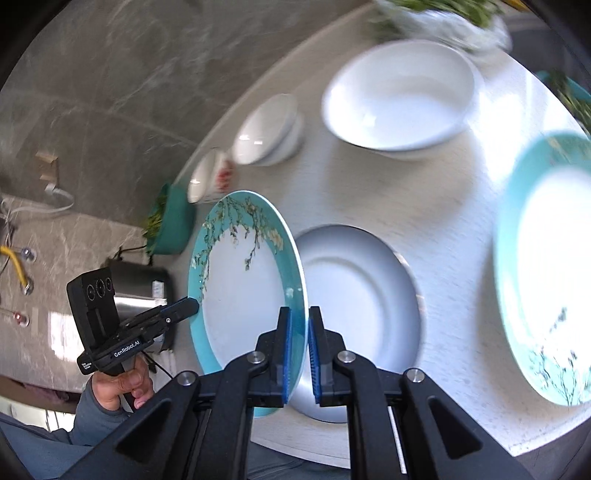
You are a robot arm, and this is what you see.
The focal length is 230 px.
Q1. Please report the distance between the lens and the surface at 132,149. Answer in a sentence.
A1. From where the picture was taken, the surface at 132,149 is about 39.7 centimetres away.

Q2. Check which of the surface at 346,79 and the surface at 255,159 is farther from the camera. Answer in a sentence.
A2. Between the surface at 255,159 and the surface at 346,79, the one that lies farther from the camera is the surface at 255,159.

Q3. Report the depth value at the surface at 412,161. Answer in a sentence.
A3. Relative to the camera, the surface at 412,161 sits at a depth of 18.7 centimetres.

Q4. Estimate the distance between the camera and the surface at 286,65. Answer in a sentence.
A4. Looking through the camera, the surface at 286,65 is about 30.1 centimetres away.

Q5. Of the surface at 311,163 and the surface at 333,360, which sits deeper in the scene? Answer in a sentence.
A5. Of the surface at 311,163 and the surface at 333,360, the camera is farther from the surface at 311,163.

